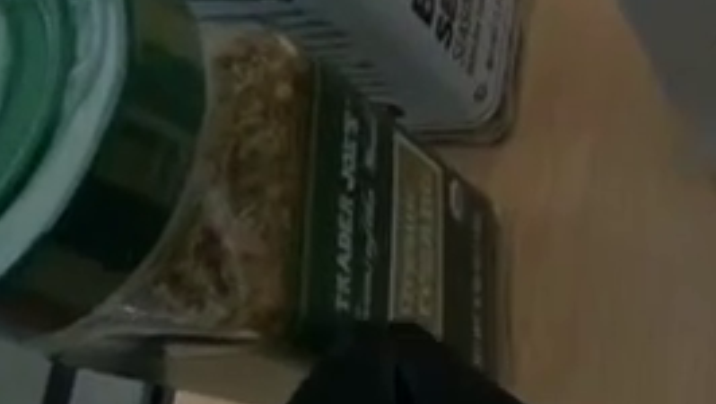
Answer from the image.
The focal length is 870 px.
Q: Which is at a greater distance from the camera, the green-lidded jar at (28, 122) or pixel (676, 208)?
A: Pixel (676, 208).
Q: From the camera's point of view, which is nearer: pixel (612, 397) or pixel (176, 308)?
A: Pixel (176, 308).
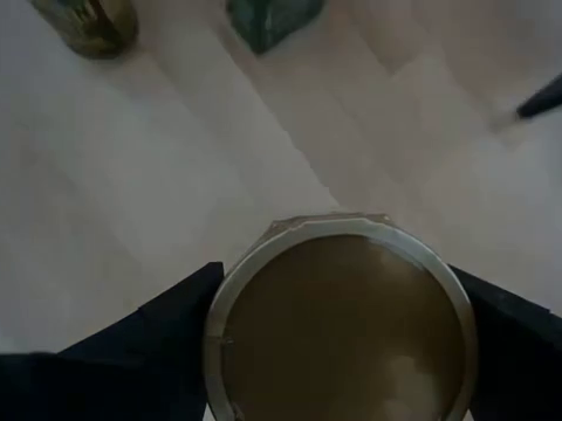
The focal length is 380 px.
Q: Which is at a greater distance from the camera, pixel (494, 46) or the tan round lid at (340, 328)?
A: Pixel (494, 46).
Q: From the camera's point of view, which is nearer: pixel (492, 174) or pixel (101, 183)?
A: Pixel (101, 183).
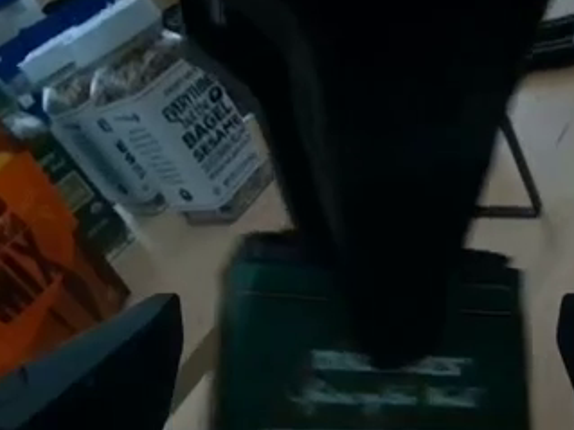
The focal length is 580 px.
Q: From the camera's point of view, which is nearer: pixel (551, 348) or pixel (524, 409)?
A: Pixel (524, 409).
